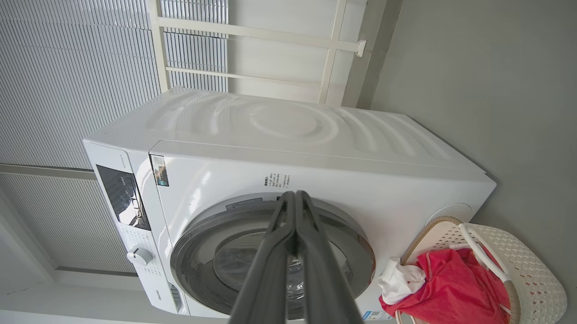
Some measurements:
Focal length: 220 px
Pick the nearer of the washing machine near column 288, row 135 and the cream basket near column 518, row 265.

That's the cream basket.

Pick the nearer of point column 90, row 93 and point column 466, row 309.

That's point column 466, row 309.

Pick the nearer of point column 385, row 97 and point column 528, row 236.

That's point column 528, row 236.

What's the z-distance of point column 178, row 133 from the camera? Roughly is fine.

Roughly 0.47m from the viewpoint.

How far is point column 525, row 168 from me, looking through this camera? Roughly is fine.

Depth: 0.42m.

